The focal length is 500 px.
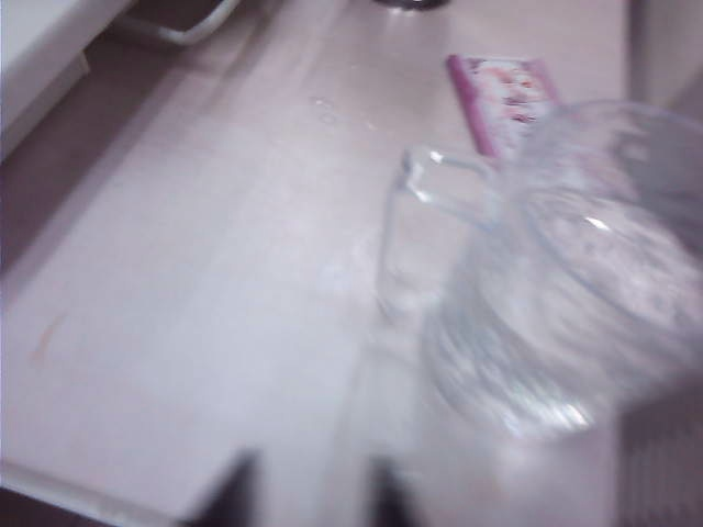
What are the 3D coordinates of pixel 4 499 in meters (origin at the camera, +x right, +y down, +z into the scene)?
(-0.108, 0.071, 0.151)

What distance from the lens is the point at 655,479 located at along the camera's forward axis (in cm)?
18.6

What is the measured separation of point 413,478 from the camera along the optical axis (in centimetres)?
17.5

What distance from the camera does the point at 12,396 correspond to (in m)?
0.168

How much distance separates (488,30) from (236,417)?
27.2 cm

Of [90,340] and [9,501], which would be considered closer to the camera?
[9,501]

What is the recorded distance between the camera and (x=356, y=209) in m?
0.227

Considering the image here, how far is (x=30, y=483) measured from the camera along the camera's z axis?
15.5 centimetres

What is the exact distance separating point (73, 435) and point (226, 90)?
0.170 m

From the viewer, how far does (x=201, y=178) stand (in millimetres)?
223

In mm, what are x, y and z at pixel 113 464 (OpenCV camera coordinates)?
(-80, 65, 163)

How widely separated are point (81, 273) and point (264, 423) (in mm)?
91

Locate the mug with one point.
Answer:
(571, 298)

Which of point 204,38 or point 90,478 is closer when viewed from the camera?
point 90,478

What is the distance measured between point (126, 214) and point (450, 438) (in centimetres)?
15.7

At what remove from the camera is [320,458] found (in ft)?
0.569

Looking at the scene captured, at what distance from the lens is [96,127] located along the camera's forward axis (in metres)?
0.228

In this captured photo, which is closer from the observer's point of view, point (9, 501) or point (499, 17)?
point (9, 501)
